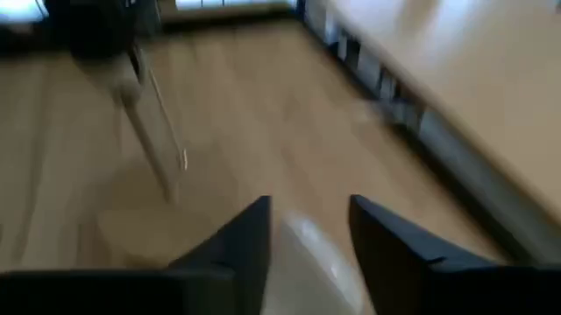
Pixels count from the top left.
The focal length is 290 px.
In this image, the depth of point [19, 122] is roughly 14.9 in.
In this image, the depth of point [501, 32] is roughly 26.2 in.
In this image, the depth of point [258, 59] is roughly 20.0 in.
